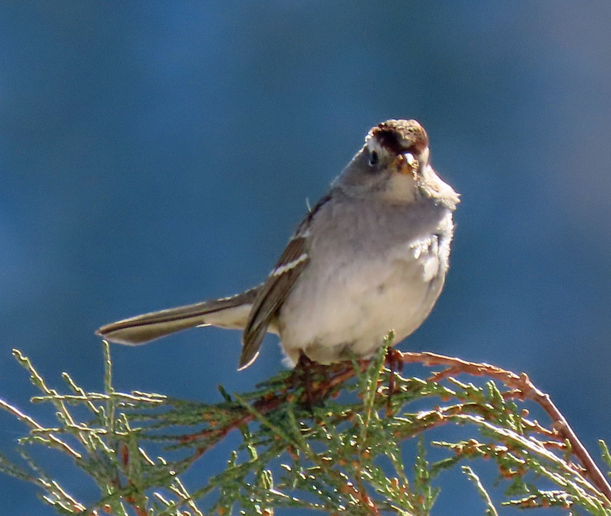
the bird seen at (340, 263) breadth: 2 inches
